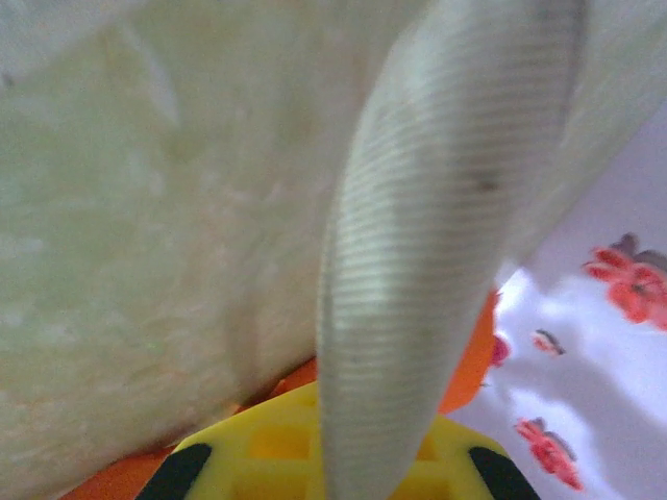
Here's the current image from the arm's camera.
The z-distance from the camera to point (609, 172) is 422 millimetres.
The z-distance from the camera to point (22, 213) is 108 millimetres.
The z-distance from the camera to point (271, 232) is 177 millimetres.
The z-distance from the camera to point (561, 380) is 567 millimetres.
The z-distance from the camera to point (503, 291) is 595 millimetres.
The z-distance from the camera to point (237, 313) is 211 millimetres.
